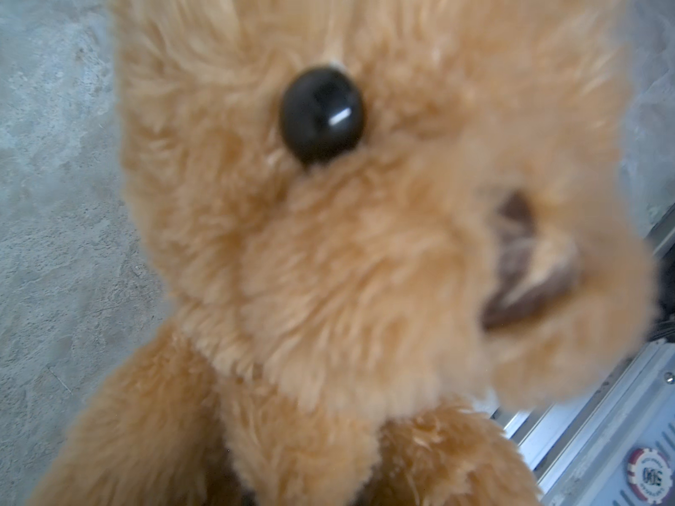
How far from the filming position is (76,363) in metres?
0.176

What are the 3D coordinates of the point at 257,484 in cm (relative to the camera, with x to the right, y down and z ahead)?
(-1.6, 4.4, 5.3)

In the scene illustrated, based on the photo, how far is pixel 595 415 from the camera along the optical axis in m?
0.276

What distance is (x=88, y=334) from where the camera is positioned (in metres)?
0.182

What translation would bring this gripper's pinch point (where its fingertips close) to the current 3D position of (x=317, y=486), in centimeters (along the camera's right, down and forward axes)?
(0.9, -1.3, -3.7)

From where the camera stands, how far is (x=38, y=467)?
15.8 cm

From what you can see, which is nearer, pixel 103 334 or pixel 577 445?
pixel 103 334

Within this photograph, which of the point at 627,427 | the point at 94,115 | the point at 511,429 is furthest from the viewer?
the point at 627,427

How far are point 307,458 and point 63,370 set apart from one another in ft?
0.747

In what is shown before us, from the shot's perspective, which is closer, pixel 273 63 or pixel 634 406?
pixel 273 63

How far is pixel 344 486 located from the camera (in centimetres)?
5.5

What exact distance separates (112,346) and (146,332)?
25 mm

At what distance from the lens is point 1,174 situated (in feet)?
0.612

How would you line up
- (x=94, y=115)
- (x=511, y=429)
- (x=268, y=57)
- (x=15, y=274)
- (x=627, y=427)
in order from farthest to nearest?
(x=627, y=427), (x=511, y=429), (x=94, y=115), (x=15, y=274), (x=268, y=57)

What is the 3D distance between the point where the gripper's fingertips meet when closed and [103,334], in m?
0.185

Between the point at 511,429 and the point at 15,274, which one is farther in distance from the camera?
the point at 511,429

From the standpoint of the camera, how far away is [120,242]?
200 millimetres

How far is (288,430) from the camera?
0.053m

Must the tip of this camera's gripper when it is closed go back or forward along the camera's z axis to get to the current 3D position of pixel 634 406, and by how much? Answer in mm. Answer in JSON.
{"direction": "forward", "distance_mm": 196}

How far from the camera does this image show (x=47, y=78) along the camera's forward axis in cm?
20.9

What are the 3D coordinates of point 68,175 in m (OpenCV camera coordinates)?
(-0.211, -0.058, 0.199)

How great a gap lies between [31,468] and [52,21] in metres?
0.328

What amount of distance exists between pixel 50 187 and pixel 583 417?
0.481m

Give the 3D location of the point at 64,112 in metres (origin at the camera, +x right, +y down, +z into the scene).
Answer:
(-0.221, -0.107, 0.207)

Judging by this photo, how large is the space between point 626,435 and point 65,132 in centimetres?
53.5

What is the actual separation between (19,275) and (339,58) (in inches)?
10.54

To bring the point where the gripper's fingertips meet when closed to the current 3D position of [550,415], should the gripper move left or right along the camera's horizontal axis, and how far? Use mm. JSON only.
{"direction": "right", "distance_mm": 196}
